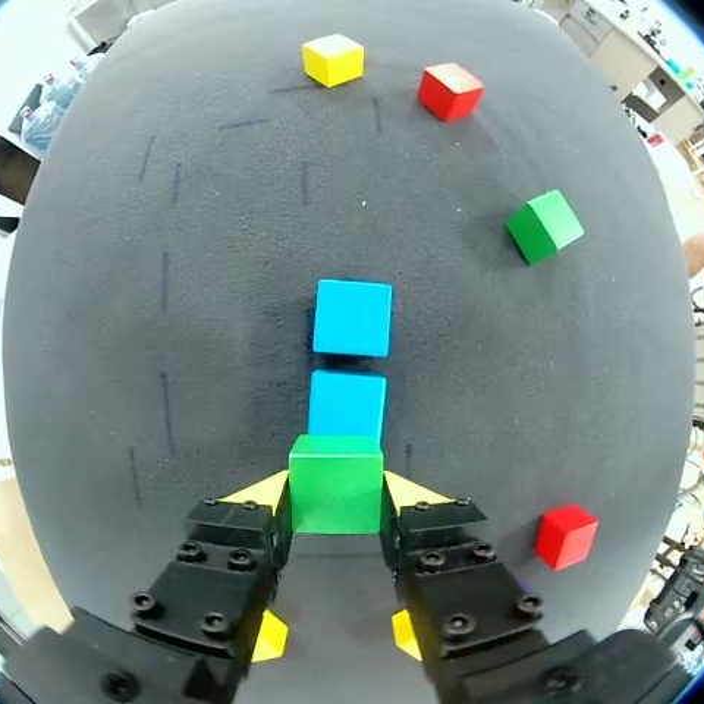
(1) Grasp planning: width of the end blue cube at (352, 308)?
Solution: 3.0cm
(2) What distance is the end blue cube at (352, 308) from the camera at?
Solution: 12.2cm
